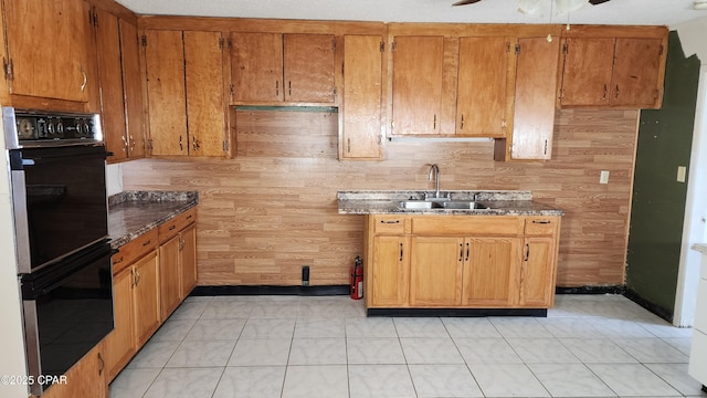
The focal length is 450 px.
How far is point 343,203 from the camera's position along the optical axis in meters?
3.91

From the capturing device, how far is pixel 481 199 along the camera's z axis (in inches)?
164

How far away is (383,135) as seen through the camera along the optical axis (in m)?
3.77

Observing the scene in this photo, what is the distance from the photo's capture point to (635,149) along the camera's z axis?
4102 mm

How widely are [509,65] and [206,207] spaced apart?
2.87m

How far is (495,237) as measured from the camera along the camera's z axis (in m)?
3.59

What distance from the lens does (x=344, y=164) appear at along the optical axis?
4.08 m

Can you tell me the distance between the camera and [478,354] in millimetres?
3100

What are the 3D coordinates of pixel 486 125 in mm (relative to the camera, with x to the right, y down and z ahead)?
(1107, -611, 3777)

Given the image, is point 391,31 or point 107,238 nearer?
point 107,238

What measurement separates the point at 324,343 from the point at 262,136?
1.84m

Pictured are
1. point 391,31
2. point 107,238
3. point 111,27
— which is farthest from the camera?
point 391,31

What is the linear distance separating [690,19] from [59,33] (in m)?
4.19

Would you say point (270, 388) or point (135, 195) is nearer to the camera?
point (270, 388)

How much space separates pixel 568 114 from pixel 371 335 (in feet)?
8.54

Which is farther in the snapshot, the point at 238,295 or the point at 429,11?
the point at 238,295

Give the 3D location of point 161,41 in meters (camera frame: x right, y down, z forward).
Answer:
(-1.49, -1.22, 3.53)

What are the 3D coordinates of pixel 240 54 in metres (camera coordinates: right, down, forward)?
(-0.90, -1.15, 3.61)

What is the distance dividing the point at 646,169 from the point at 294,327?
330 centimetres

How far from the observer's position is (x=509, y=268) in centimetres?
362

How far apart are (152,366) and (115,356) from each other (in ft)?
1.22

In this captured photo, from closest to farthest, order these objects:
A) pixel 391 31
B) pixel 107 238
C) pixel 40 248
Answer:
pixel 40 248 → pixel 107 238 → pixel 391 31

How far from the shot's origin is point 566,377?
9.25 feet
